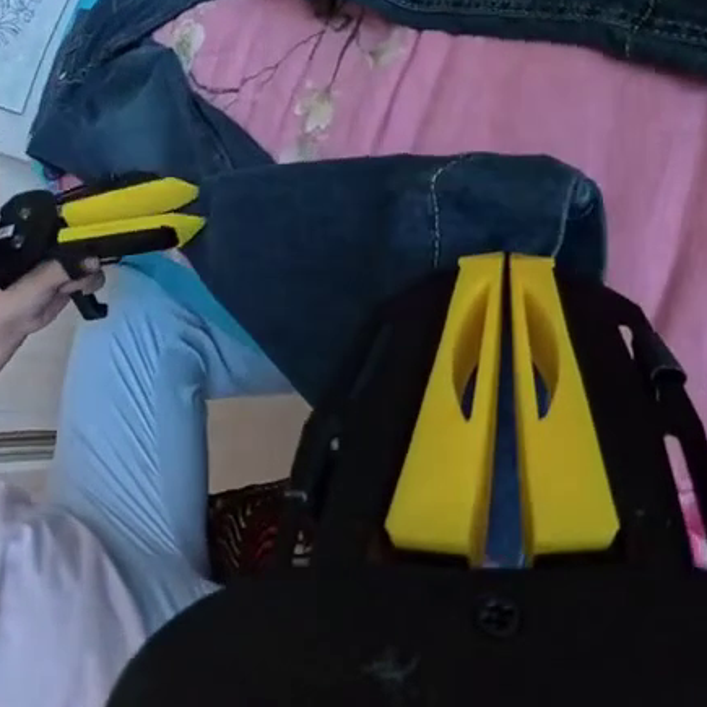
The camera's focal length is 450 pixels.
Question: Estimate the camera's range to the point at [218, 520]. No need to be exact.
Answer: About 0.55 meters from the camera.

Question: I want to know how far the point at [626, 103] is from the camera. No need to be exact.
Answer: Around 0.16 meters.

Question: does the point at [226, 57] sit closer to the lens than the point at [386, 442] does
Answer yes or no.
Answer: no

Question: Camera-to-point at [415, 112] range? No need to be exact.
Answer: About 0.25 meters from the camera.

Question: which one is more distant the point at [659, 18] or the point at [373, 49]
Answer: The more distant is the point at [373, 49].

